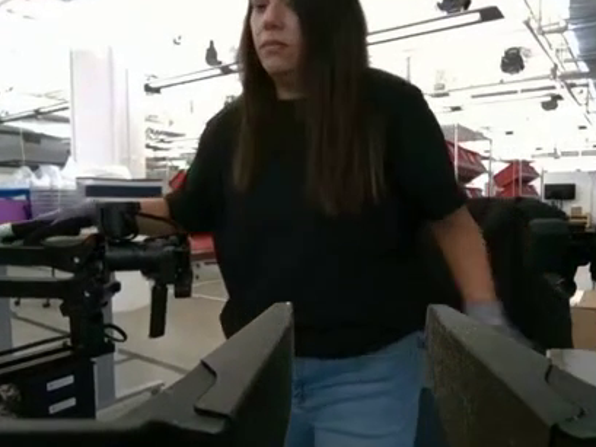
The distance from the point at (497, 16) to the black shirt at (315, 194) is 13.7 ft.
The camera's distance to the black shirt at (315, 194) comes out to 2.5 ft.
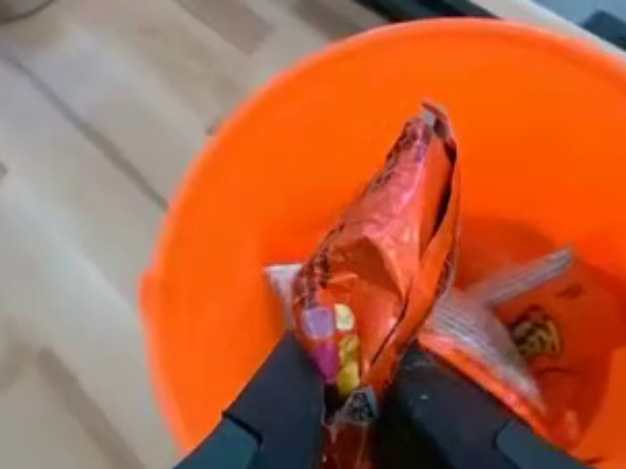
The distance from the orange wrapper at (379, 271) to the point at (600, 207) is 0.4 ft.
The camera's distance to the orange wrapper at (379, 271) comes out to 0.3 ft.
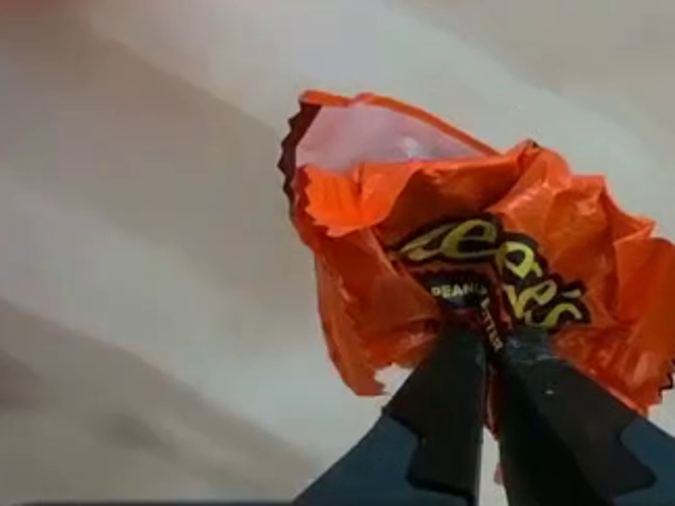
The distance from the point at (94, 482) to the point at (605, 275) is 0.5 ft.
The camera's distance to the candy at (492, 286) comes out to 0.4 ft.
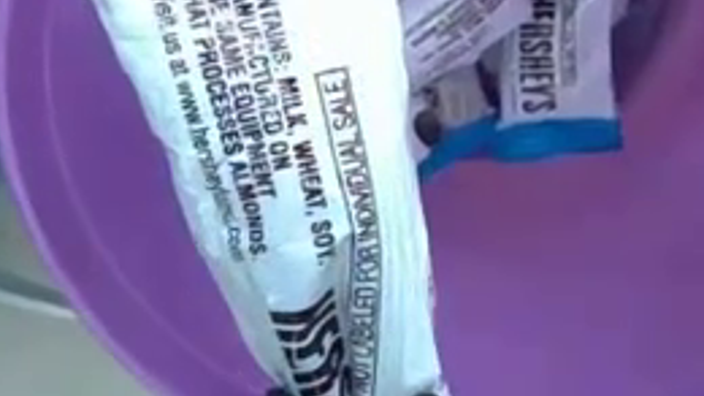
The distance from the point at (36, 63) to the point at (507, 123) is 0.4 ft.
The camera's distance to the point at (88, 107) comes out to 0.5 ft.
